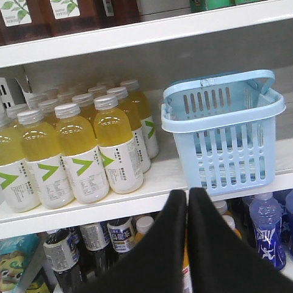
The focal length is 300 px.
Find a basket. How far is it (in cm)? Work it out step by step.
Position in the image: (228, 153)
Endpoints: (175, 142), (275, 125)
Size in pixels = √((275 - 175)² + (142 - 125)²) = 101 px
Physical size ≈ 15.8 cm
Depth = focal length · physical size / size in pixels = 300 · 15.8 / 101 = 46.9 cm
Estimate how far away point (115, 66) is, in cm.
81.7
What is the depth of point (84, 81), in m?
0.82
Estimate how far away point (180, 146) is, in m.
0.48
